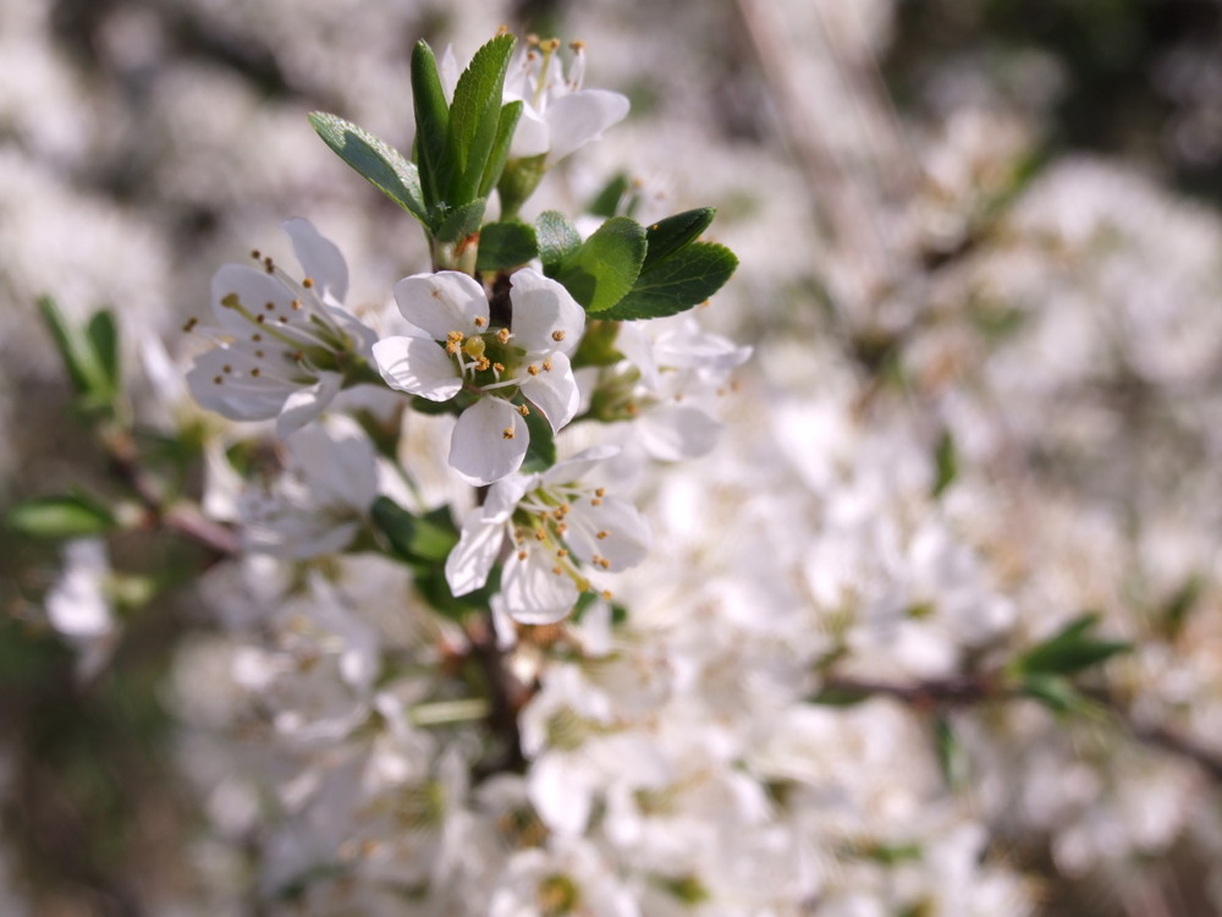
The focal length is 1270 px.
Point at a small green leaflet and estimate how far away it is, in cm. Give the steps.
Location: (373, 162)
Opposite edges: (314, 111), (427, 212)
Apparent size = √((427 - 314)² + (212 - 111)²) = 152 px
Real size ≈ 1.1 cm
Depth = focal length · real size / apparent size = 1270 · 1.1 / 152 = 9.2 cm
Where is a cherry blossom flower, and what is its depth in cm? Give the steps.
Location: (485, 363)
Opposite edges: (417, 275), (554, 429)
Apparent size = √((554 - 417)² + (429 - 275)²) = 206 px
Real size ≈ 1.6 cm
Depth = focal length · real size / apparent size = 1270 · 1.6 / 206 = 9.9 cm
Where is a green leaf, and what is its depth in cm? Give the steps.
Location: (431, 130)
Opposite edges: (422, 42), (434, 220)
Apparent size = √((434 - 422)² + (220 - 42)²) = 178 px
Real size ≈ 1.4 cm
Depth = focal length · real size / apparent size = 1270 · 1.4 / 178 = 10.0 cm
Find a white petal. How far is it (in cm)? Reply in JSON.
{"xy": [442, 303], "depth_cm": 9.7}
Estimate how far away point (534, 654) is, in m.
0.124
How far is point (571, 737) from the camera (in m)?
0.127
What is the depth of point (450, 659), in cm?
13.2
